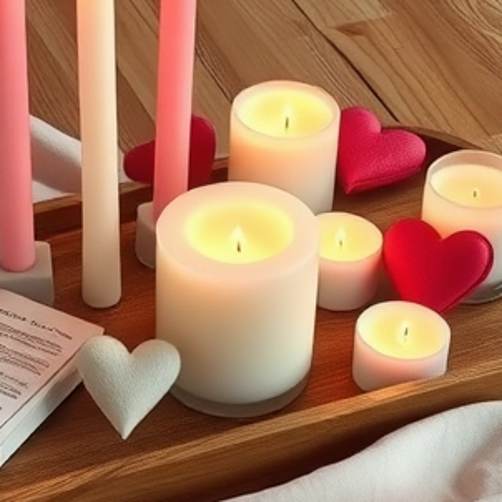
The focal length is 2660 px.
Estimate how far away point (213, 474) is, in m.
1.46
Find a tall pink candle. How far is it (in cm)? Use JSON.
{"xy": [10, 93], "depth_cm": 147.8}
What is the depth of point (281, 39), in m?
1.88
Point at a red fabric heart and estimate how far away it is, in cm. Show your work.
Pixel: (434, 263)
Edges: (384, 255), (487, 271)
Size in the image = √((487 - 384)² + (271 - 255)²) = 104 px
Real size ≈ 6.0 cm
Distance = focal length · real size / size in the image = 2660 · 6.0 / 104 = 153.5 cm
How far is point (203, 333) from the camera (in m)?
1.46
